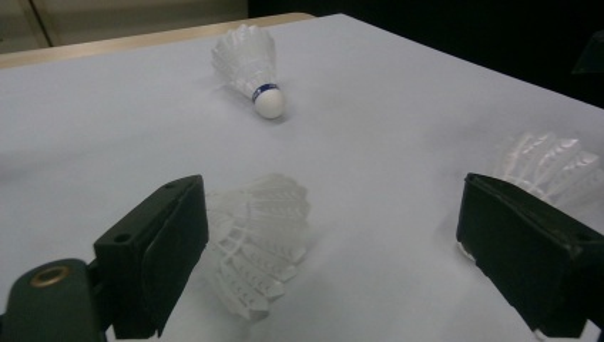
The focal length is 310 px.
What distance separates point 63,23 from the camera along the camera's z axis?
1.10m

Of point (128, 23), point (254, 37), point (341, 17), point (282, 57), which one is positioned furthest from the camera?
point (128, 23)

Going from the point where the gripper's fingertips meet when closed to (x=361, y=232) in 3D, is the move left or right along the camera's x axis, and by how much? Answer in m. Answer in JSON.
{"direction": "right", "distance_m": 0.025}

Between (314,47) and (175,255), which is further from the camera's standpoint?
(314,47)

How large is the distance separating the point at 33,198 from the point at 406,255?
21.9 centimetres

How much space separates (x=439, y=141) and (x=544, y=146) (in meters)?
0.09

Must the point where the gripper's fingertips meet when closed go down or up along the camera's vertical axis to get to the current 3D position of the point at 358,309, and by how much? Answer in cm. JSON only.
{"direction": "down", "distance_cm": 6.0}

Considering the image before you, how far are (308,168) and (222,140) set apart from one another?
0.233 feet

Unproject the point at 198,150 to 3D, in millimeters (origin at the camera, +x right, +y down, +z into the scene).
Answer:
(-75, -15, 227)

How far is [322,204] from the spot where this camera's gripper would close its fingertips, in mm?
86

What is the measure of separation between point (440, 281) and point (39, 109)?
319 millimetres

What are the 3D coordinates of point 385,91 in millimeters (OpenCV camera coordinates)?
(90, -83, 327)

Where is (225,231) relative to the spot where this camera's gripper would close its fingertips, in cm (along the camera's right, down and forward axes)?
(-3.8, 1.6, 0.2)

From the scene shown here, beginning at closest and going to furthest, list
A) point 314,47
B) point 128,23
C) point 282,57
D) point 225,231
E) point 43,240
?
point 225,231 < point 43,240 < point 282,57 < point 314,47 < point 128,23

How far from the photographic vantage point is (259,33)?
0.27m

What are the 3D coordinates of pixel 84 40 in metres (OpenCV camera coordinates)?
(-0.817, -0.491, 1.156)

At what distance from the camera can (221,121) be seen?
257 mm

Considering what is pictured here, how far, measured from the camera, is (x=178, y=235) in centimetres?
7.5

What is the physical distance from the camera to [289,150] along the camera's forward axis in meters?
0.24

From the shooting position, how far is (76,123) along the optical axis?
9.41 inches

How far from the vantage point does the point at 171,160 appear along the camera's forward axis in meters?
0.22

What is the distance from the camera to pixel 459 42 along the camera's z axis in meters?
0.60

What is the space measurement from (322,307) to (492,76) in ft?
1.25

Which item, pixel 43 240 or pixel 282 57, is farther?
pixel 282 57

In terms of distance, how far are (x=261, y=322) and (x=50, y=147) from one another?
0.20 meters

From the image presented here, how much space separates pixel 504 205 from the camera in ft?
0.25

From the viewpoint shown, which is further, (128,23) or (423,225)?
(128,23)
